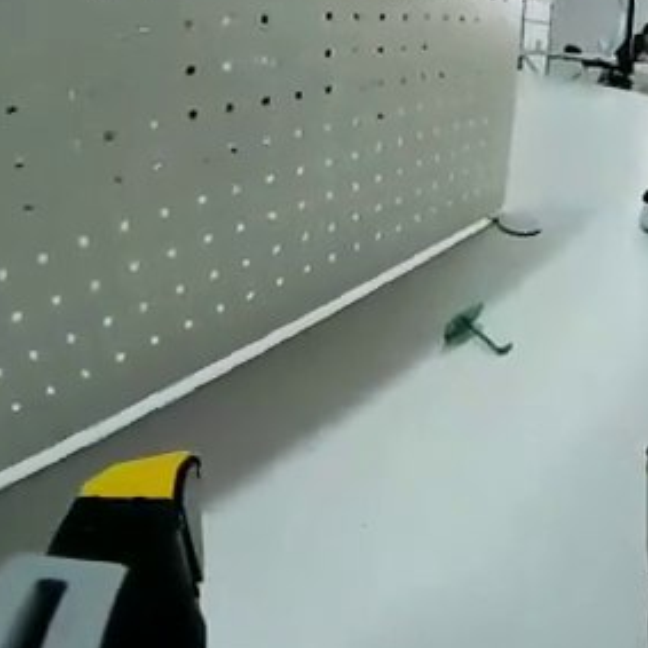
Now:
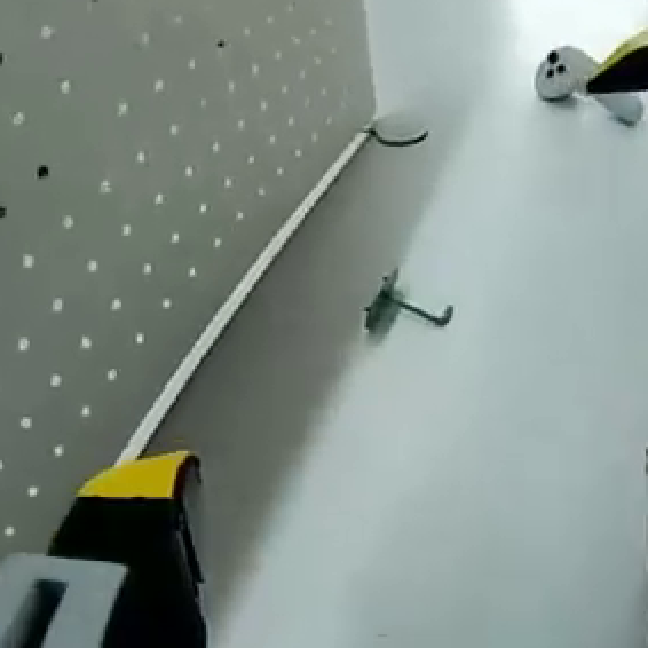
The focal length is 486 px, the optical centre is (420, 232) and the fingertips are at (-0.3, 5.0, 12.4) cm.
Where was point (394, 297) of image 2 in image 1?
[473, 325]
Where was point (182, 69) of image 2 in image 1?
[347, 123]
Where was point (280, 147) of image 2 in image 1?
[404, 208]
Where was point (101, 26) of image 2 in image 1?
[290, 72]
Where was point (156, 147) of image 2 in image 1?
[312, 169]
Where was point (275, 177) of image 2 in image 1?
[393, 230]
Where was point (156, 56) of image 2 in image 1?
[331, 106]
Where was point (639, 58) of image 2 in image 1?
out of view
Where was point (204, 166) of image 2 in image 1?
[342, 197]
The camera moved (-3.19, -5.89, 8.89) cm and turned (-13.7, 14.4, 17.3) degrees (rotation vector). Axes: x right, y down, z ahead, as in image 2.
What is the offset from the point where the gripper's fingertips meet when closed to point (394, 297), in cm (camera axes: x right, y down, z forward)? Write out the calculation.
In image 1: (473, 325)
Lens distortion: small
Without the rotation = (473, 325) rotated by (13.7, -14.4, -17.3) degrees = (359, 208)
Parallax in y = 208 - 297 = -89 px
Pixels from centre = 208 - 232 = -24 px
Depth = (focal length · move down - pixels from centre · move ahead) / parallax = (486 · (-5.89) - (-24) · 8.89) / (-89) = (-2862.54 - (-213.36)) / (-89) = -2649.18 / (-89) = 29.8 cm
Right of the camera = (x - centre x) · depth / focal length = (394 - 420) · 29.8 / 486 = -1.6 cm
Down from the camera = (y - centre y) · depth / focal length = (297 - 232) · 29.8 / 486 = 4.0 cm
Offset = (right, down, depth) - fingertips = (-1.6, 4.0, 29.8) - (-0.3, 5.0, 12.4) = (-1.3, -1.0, 17.4) cm
If I closed now, would that point be between the fingertips? no
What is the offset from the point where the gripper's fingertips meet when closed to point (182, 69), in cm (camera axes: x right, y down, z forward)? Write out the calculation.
In image 1: (347, 123)
Lens distortion: too large to triangulate
Depth ≈ 22.0 cm
Right of the camera ≈ -12.4 cm
Down from the camera ≈ -8.4 cm
Offset = (right, down, depth) - fingertips = (-12.4, -8.4, 22.0) - (-0.3, 5.0, 12.4) = (-12.1, -13.4, 9.6) cm
If I closed now, would that point be between the fingertips? no
